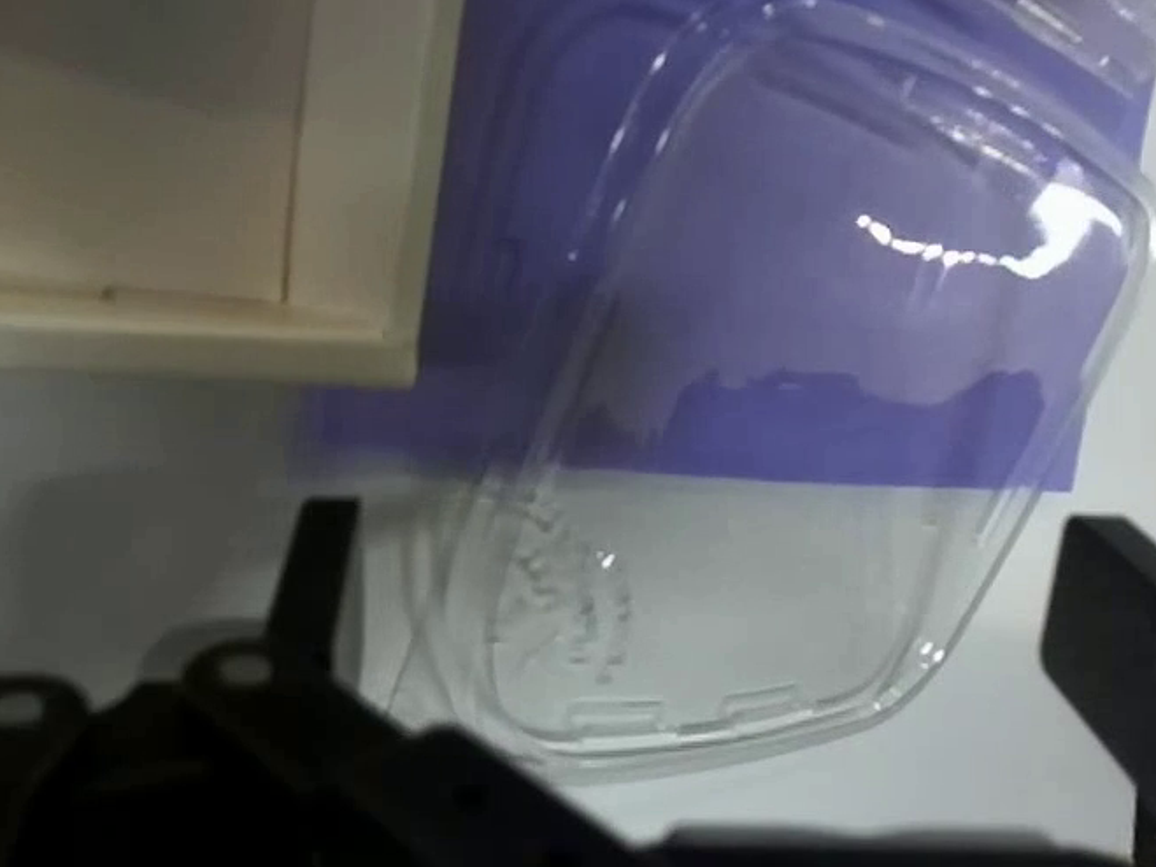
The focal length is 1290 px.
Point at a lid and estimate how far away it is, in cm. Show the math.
Pixel: (813, 353)
Edges: (609, 769), (958, 51)
Size in the image = √((958 − 609)² + (769 − 51)²) = 798 px
True size ≈ 17.3 cm
Depth = focal length × true size / size in the image = 1290 × 17.3 / 798 = 28.0 cm
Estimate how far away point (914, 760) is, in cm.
33.4
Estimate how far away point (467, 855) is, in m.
0.086
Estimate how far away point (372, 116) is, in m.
0.168
